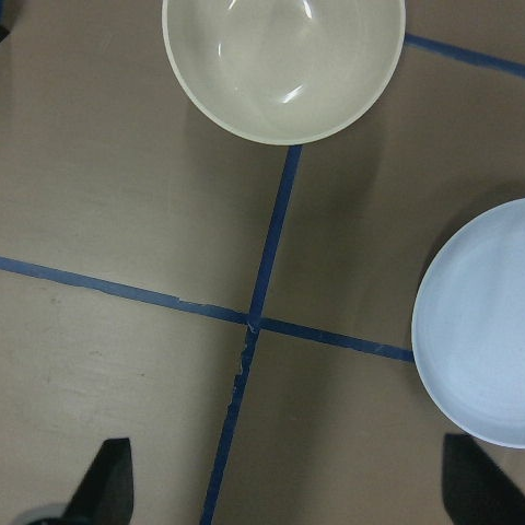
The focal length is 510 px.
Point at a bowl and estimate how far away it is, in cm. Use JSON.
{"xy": [283, 71], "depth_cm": 37.5}
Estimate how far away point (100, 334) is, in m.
0.408
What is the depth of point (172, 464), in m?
0.425
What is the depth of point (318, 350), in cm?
41.5
